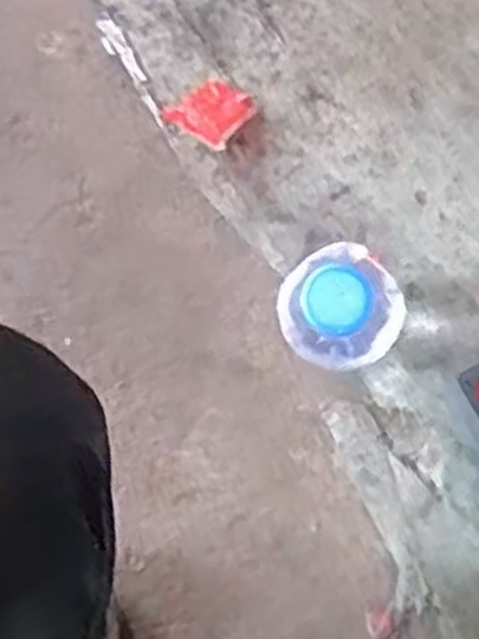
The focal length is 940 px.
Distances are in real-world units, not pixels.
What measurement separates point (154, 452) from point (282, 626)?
5.44 inches

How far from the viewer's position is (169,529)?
64.2 centimetres

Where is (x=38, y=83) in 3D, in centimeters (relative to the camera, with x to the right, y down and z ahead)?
(-14.2, -16.8, 67.5)

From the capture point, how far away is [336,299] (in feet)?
1.370

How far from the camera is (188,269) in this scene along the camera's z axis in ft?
2.151

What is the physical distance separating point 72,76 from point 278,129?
6.09 inches

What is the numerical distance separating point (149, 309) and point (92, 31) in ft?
0.670

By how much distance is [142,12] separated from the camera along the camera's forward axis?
665 mm

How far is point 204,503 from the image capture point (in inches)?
25.13

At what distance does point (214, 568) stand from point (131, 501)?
0.070m

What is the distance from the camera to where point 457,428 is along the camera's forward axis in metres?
0.608

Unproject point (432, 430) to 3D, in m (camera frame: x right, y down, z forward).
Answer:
(0.126, 0.072, 0.612)

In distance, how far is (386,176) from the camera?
63.1cm

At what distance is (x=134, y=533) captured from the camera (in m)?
0.646

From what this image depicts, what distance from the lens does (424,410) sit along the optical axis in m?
0.615

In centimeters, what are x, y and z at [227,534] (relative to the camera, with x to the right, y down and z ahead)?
(-0.6, 13.9, 63.5)

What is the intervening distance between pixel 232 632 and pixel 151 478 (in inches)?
4.34

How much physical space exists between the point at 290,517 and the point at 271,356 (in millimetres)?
105
